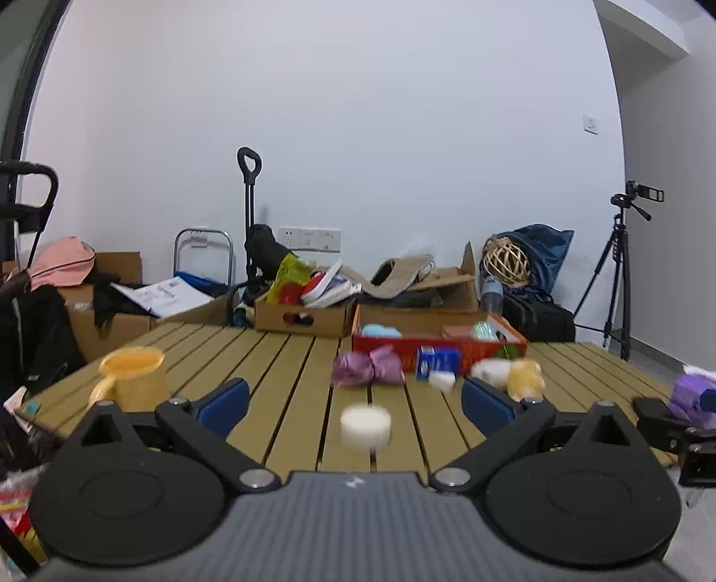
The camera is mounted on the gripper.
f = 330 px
The camera sees the point at (291,442) at a depth of 36.9 cm.
Relative to the camera, the point at (290,465) sits at a depth of 32.5 cm.
The point at (510,440) lies at roughly 7.1 cm from the camera.
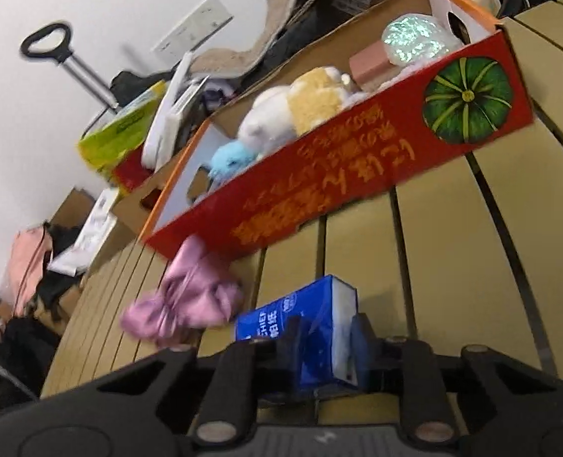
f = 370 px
The camera sees the point at (246,17) at a depth of 88.4 cm.
Relative to the camera, the point at (455,126) sits at a depth of 20.4 cm.
The point at (86,43) lies at roughly 97.3 cm from the camera.
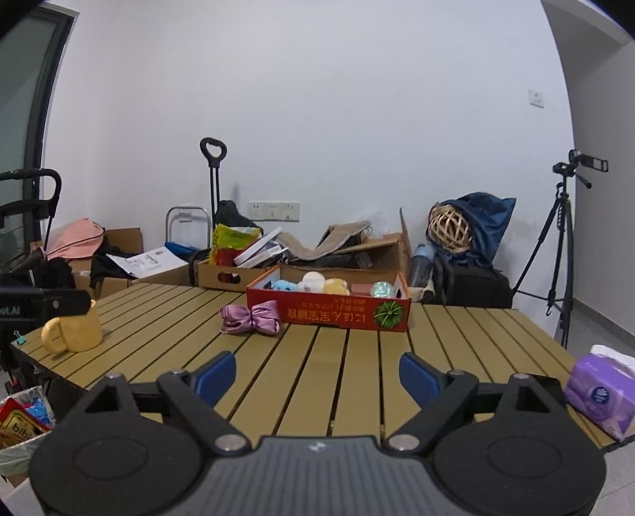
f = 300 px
The camera sees the point at (157,96) at a depth of 126.9 cm.
Relative to the camera, the point at (236,420) sits at a depth of 31.1 cm.
The point at (298,206) lies at roughly 132.0 cm from the camera.
